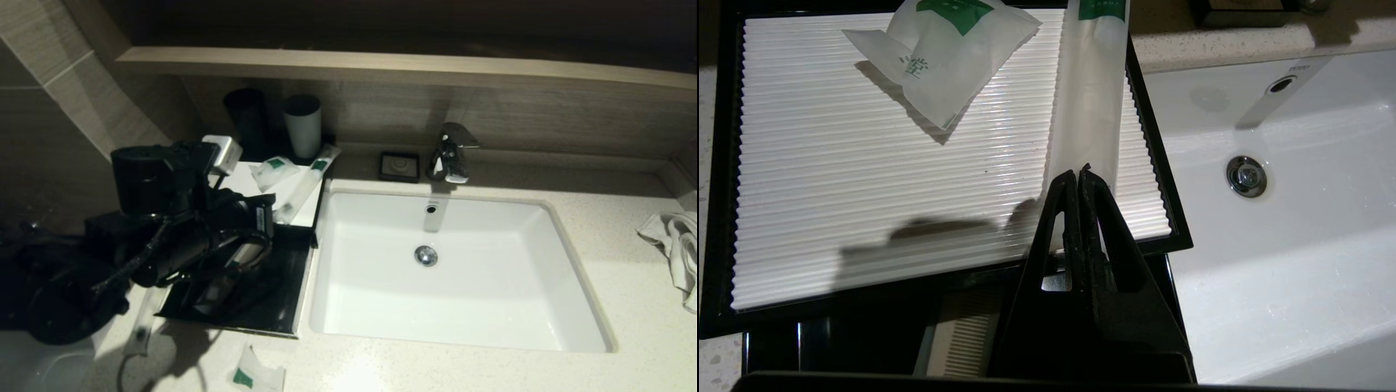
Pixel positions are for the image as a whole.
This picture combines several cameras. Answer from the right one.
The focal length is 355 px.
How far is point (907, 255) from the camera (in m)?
0.16
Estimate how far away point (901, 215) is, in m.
0.17
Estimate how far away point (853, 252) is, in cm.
15.7
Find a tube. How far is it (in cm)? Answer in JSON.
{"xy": [1088, 110], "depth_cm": 16.9}
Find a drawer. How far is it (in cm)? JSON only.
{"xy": [835, 337], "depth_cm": 19.4}
